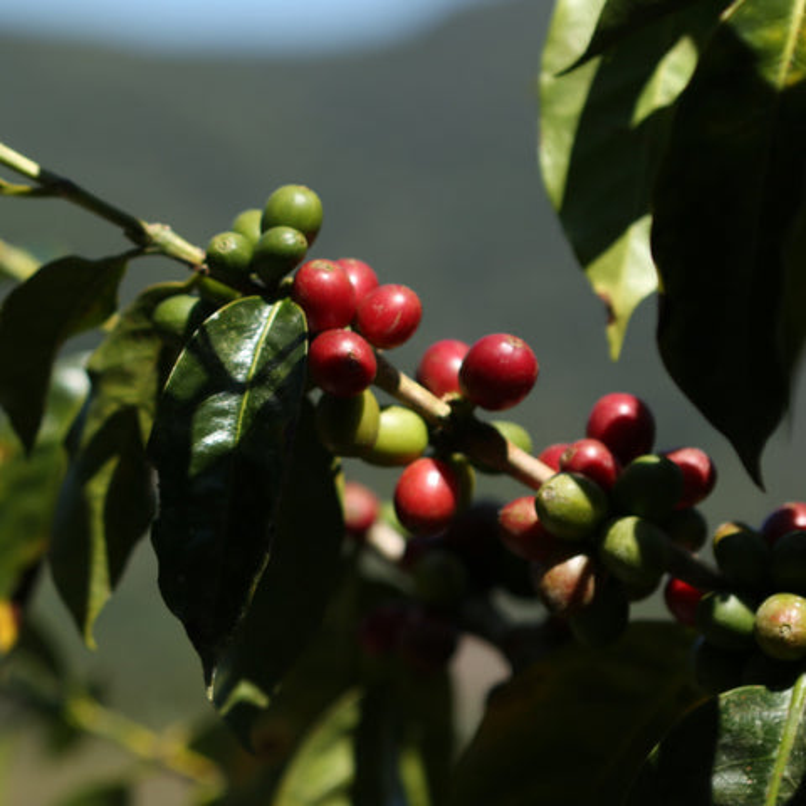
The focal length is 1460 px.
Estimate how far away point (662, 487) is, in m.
0.281
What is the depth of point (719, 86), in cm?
25.7
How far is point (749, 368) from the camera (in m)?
0.254
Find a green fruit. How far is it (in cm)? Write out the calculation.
Location: (571, 506)
Edges: (536, 496), (605, 516)
Apparent span = √((605 - 536)² + (516 - 496)²) = 72 px
True span ≈ 1.4 cm
Distance from the camera = focal length × true span / apparent span = 1460 × 1.4 / 72 = 28.4 cm
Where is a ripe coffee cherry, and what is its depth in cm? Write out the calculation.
Location: (497, 371)
Edges: (467, 398), (528, 345)
Apparent span = √((528 - 467)² + (398 - 345)²) = 81 px
True span ≈ 1.6 cm
Distance from the camera = focal length × true span / apparent span = 1460 × 1.6 / 81 = 28.8 cm
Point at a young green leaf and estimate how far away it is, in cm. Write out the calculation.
Location: (224, 462)
Edges: (207, 680), (254, 298)
Apparent span = √((254 - 207)² + (680 - 298)²) = 385 px
True span ≈ 6.8 cm
Distance from the camera = focal length × true span / apparent span = 1460 × 6.8 / 385 = 25.8 cm
